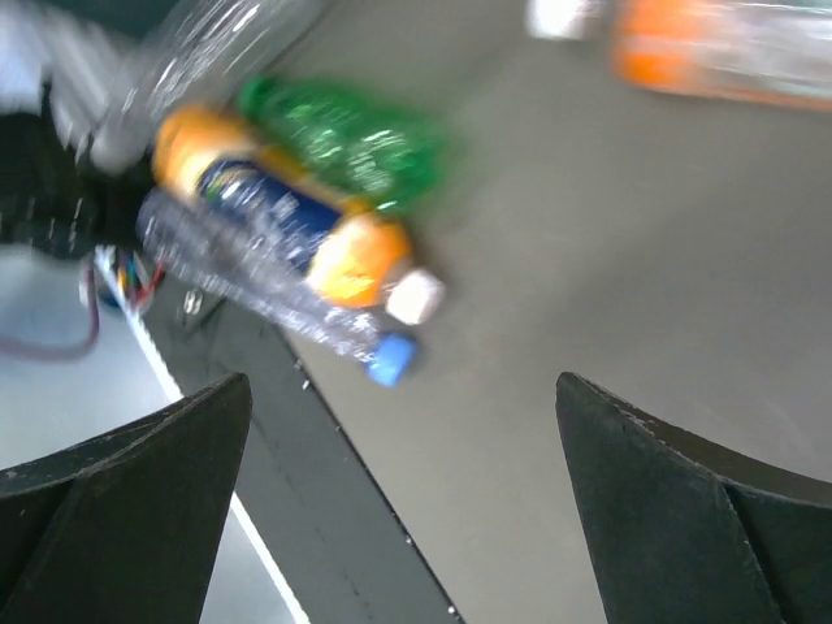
Which edge of the image, left or right, is the orange blue-labelled bottle at (280, 215) closer to than the gripper is?
A. left
B. right
Answer: A.
If you stood in front of the camera, facing it, which way, right or left, would you turn your head to look straight at the orange blue-labelled bottle at (280, 215)?
A. right
B. left
Answer: A.
